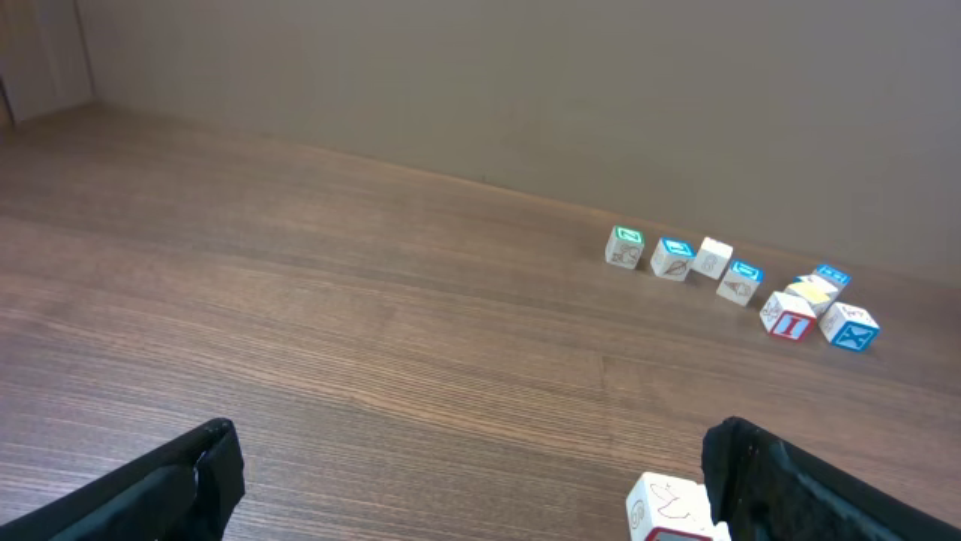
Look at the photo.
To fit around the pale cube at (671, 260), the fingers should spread 1.4 inches.
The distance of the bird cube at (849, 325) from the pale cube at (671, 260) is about 6.5 inches.
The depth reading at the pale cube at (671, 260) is 19.2 inches.
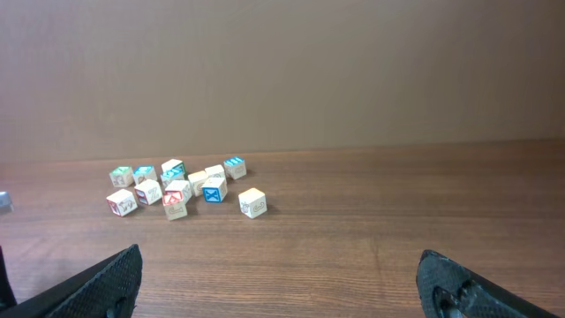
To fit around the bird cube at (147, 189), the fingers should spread 1.5 inches.
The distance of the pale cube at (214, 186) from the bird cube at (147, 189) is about 4.6 inches.
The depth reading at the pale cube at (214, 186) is 18.0 inches.
